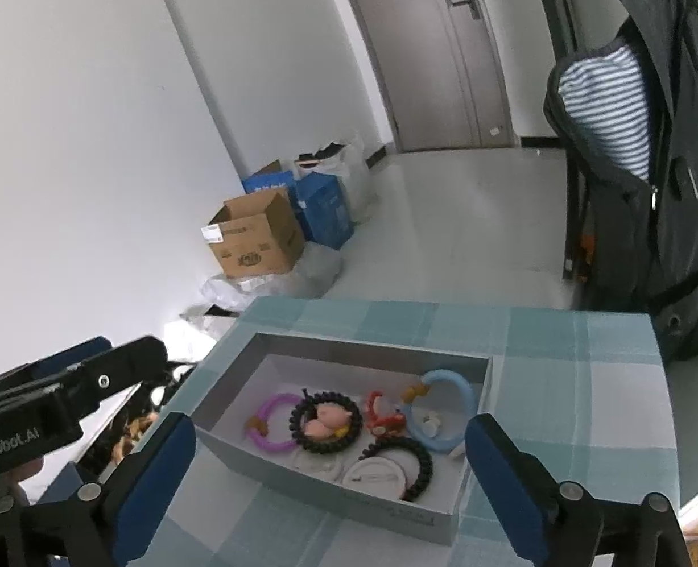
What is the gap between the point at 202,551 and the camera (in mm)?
176

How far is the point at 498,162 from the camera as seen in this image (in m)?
1.82

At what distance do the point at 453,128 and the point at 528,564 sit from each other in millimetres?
2424

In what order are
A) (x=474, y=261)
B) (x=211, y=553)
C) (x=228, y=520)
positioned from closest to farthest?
(x=211, y=553) < (x=228, y=520) < (x=474, y=261)

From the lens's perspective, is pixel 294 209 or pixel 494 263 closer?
pixel 494 263

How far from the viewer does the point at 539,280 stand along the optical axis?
0.94 meters

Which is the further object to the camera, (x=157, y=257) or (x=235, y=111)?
(x=235, y=111)

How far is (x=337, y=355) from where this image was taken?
248mm

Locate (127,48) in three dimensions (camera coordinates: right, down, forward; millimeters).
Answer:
(-690, -791, 775)

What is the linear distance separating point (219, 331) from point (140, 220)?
17.15 inches

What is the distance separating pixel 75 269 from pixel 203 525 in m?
0.90

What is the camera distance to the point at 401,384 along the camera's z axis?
23.4 cm

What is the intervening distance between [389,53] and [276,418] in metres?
2.42

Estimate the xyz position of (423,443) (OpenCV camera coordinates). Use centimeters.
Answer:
(5.1, 10.5, 21.2)

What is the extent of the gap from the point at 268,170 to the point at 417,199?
702 mm

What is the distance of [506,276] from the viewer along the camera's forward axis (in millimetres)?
1000

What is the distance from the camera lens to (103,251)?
841 mm

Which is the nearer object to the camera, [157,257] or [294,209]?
[157,257]

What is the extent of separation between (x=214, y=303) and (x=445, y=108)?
6.253 ft

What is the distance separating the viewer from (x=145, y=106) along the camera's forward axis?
88.9cm

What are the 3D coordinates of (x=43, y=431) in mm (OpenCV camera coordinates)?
(-99, 45, 73)

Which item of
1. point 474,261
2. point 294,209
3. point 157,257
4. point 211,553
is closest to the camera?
point 211,553

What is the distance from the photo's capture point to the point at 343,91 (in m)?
1.93
